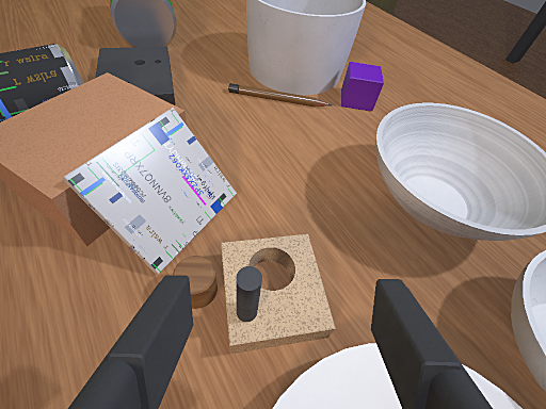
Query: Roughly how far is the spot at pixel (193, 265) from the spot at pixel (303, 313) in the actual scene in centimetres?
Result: 7.3
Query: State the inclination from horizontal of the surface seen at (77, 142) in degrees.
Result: 0
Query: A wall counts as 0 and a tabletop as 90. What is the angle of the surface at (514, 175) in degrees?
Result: 34
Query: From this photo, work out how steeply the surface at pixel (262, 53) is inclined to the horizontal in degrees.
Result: 86
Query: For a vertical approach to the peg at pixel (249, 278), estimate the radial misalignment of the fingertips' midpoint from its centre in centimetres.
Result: 2.5
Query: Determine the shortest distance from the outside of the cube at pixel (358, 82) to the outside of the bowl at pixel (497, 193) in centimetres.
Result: 7.0
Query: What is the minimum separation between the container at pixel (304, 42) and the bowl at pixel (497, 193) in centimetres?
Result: 11.1
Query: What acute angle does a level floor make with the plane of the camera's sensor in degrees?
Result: 39
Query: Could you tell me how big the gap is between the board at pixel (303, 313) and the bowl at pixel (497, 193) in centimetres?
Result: 7.0
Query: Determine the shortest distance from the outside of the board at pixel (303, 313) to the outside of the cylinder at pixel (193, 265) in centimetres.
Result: 0.5
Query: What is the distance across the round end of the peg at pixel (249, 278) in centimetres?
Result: 1.3
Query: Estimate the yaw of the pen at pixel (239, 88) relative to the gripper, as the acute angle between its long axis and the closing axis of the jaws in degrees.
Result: 7
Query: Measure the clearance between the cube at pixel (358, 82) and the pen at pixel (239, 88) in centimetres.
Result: 1.4
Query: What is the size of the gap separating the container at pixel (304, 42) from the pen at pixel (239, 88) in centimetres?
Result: 1.1
